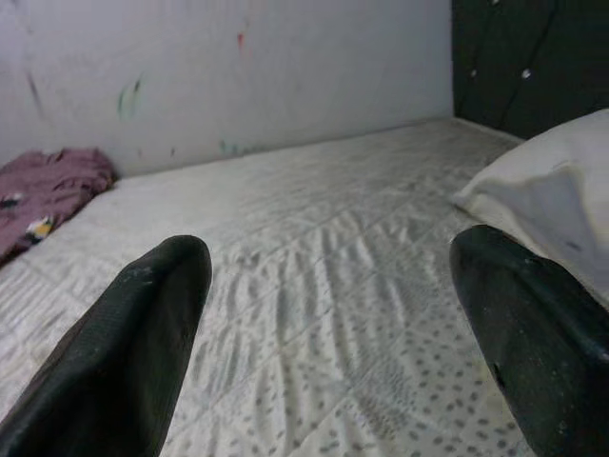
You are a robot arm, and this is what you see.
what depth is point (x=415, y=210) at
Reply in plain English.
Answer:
Looks like 71.7cm.
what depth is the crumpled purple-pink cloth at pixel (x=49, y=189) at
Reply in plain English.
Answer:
Looks like 118.5cm.
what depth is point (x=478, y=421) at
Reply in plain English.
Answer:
Looks like 32.0cm.
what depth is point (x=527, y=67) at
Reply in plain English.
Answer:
Looks like 90.3cm.
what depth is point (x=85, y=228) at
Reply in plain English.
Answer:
Looks like 95.9cm.
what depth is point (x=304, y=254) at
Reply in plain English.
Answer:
Looks like 63.5cm.
